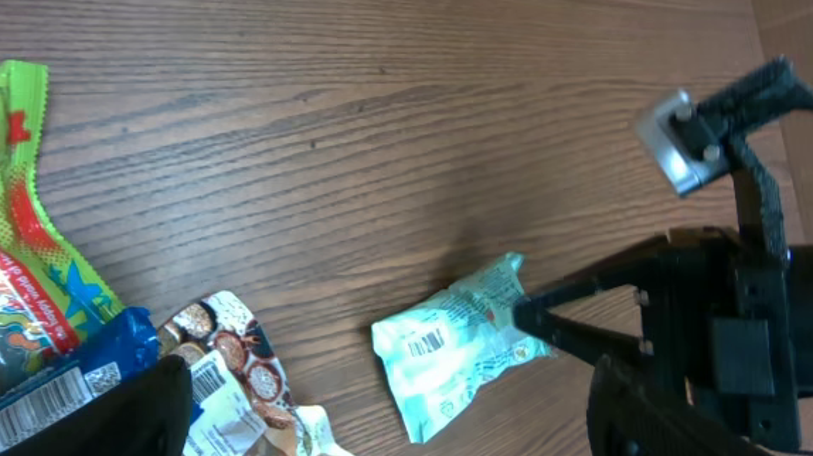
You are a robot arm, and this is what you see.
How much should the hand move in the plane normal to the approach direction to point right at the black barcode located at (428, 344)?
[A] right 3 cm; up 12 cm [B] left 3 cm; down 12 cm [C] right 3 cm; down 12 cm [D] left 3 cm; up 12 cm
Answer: [C] right 3 cm; down 12 cm
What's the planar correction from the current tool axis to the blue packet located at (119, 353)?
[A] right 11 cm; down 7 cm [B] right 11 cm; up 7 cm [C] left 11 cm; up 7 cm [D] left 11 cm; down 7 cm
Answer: [D] left 11 cm; down 7 cm
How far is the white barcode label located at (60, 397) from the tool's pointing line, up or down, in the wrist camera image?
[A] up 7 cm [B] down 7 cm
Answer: [B] down 7 cm
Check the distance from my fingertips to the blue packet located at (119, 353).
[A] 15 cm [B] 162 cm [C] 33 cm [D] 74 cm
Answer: [A] 15 cm
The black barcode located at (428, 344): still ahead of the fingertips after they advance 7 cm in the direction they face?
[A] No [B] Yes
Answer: [B] Yes
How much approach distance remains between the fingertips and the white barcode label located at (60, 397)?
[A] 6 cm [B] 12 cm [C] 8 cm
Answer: [A] 6 cm
